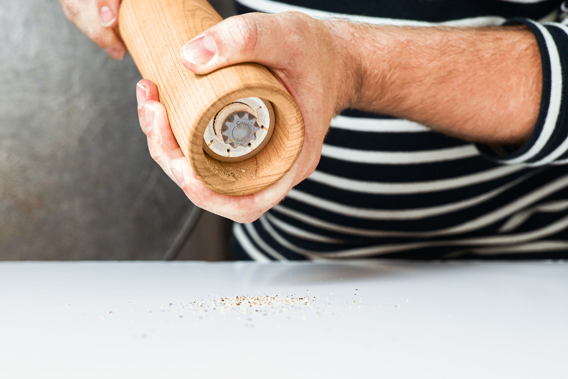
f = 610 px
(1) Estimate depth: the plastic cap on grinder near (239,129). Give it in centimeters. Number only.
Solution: 28.3
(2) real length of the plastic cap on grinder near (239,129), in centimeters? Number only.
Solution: 3.7
